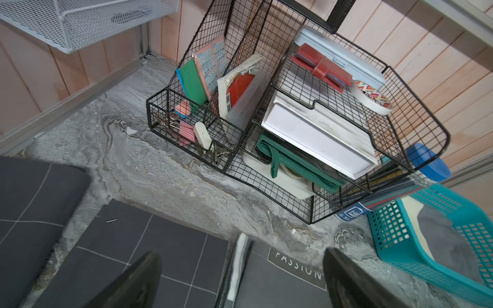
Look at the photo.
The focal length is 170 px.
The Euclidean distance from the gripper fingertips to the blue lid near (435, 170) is three hundred fifty-three millimetres.
